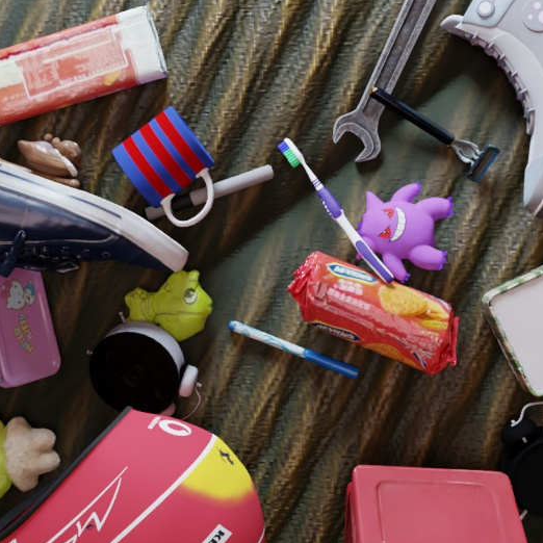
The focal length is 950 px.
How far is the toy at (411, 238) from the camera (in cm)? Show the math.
Opposite edges: (405, 185), (405, 282)
True size ≈ 9.8 cm
Apparent size = 282 − 185 = 97 px
Depth = focal length × true size / apparent size = 950 × 9.8 / 97 = 96.0 cm
